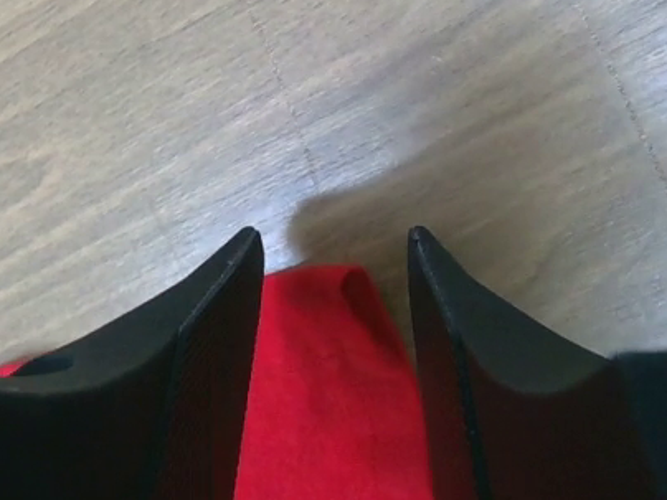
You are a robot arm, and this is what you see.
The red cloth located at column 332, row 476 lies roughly 63 mm from the fingertips.
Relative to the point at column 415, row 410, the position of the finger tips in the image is higher.
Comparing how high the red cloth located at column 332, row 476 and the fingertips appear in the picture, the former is lower.
